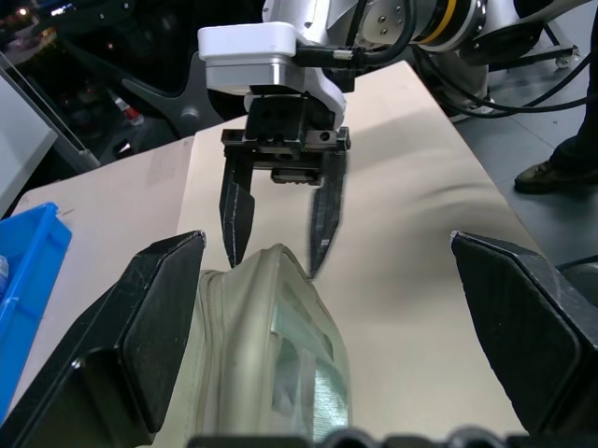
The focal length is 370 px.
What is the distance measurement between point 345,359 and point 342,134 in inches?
7.17

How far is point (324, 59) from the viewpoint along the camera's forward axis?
16.5 cm

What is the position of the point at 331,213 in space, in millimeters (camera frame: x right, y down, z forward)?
(21, -8, 221)

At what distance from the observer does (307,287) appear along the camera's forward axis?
8.79 inches

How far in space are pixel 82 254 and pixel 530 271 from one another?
23.38 inches

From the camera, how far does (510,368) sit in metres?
0.077

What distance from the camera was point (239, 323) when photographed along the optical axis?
0.179 m

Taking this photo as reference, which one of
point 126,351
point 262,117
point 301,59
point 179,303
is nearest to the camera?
point 126,351

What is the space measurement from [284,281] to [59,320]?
0.404m

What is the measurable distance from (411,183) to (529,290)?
35.6 centimetres

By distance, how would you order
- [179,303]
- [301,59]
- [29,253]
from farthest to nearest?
1. [29,253]
2. [301,59]
3. [179,303]

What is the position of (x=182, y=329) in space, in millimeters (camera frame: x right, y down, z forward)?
(-26, 24, 86)

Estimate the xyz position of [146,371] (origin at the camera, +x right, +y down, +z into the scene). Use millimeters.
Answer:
(-27, 26, 66)

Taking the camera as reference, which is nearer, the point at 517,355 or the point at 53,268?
the point at 517,355

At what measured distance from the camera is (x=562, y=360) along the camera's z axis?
0.062 m

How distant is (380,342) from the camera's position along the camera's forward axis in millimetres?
307

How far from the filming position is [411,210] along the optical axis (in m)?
0.385

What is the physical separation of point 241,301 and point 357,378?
154 mm

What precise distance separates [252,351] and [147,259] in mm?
104

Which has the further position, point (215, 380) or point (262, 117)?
point (262, 117)

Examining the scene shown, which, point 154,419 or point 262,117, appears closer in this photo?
point 154,419

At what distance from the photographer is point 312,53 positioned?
164 millimetres

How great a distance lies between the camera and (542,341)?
67 millimetres
